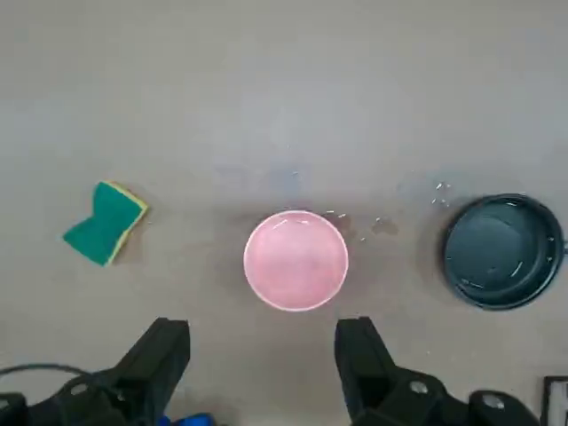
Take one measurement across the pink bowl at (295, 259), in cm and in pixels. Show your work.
Physical span ≈ 13.7 cm
Edge pixels: (243, 260), (348, 260)
Apparent span = 348 − 243 = 105 px
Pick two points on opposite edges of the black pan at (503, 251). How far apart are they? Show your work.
Physical span ≈ 16.3 cm
Edge pixels: (502, 194), (502, 310)
Apparent span = 310 − 194 = 116 px
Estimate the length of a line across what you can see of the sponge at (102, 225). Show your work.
Physical span ≈ 11.6 cm
Edge pixels: (83, 254), (127, 190)
Apparent span = √((127 − 83)² + (254 − 190)²) = 78 px
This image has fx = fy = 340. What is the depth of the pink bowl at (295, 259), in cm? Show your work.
Distance from the camera = focal length × physical span / apparent span = 340 × 13.7 / 105 = 44.4 cm
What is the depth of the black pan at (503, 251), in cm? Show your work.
Distance from the camera = focal length × physical span / apparent span = 340 × 16.3 / 116 = 47.8 cm
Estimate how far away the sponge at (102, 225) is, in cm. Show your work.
Distance from the camera = focal length × physical span / apparent span = 340 × 11.6 / 78 = 50.6 cm
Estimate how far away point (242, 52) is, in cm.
45.5
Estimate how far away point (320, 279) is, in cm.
48.3
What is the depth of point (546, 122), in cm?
46.3
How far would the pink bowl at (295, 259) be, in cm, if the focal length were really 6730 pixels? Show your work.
Distance from the camera = focal length × physical span / apparent span = 6730 × 13.7 / 105 = 878.1 cm
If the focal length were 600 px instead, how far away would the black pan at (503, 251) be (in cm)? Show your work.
Distance from the camera = focal length × physical span / apparent span = 600 × 16.3 / 116 = 84.3 cm
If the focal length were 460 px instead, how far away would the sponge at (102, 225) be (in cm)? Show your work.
Distance from the camera = focal length × physical span / apparent span = 460 × 11.6 / 78 = 68.4 cm
